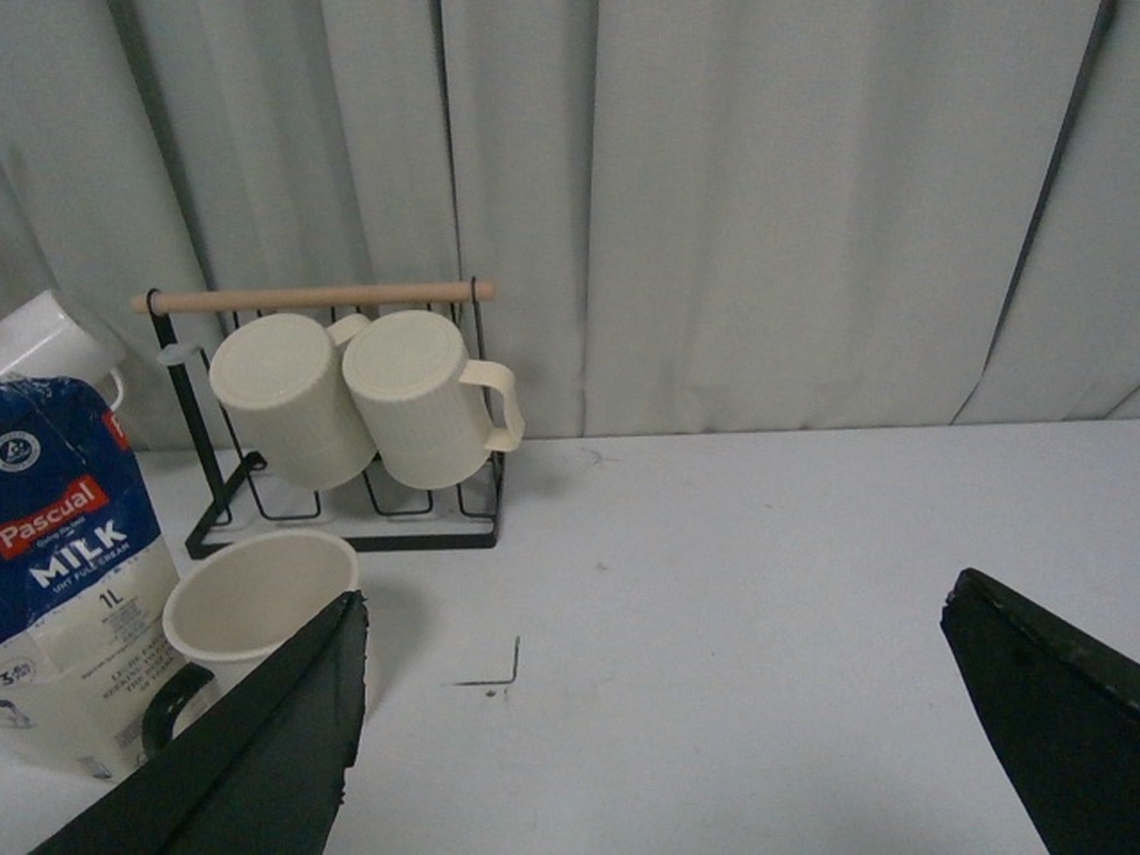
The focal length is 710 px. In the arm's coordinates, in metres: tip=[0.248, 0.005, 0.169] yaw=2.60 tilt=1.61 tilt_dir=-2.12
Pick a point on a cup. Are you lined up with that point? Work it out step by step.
Cup: pixel (414, 378)
Where the gripper would land if it went straight down: below the image
Error right in the image ≈ -0.103 m
Error up in the image ≈ 0.303 m
Image right, in the arm's axes = (cos(yaw), sin(yaw)) = (cos(2.60), sin(2.60)) = (-0.857, 0.516)
Image up, in the arm's axes = (-sin(yaw), cos(yaw)) = (-0.516, -0.857)
Move = error right × image right + error up × image up = -0.103 × (-0.857, 0.516) + 0.303 × (-0.516, -0.857) = (-0.068, -0.313) m
New position = tip + move = (0.248, 0.005) + (-0.068, -0.313) = (0.180, -0.308) m
Length of the move = √((-0.068)² + (-0.313)²) = 0.320 m
Lined up (within 0.02 m)? 0.320 ≥ 0.02, so no
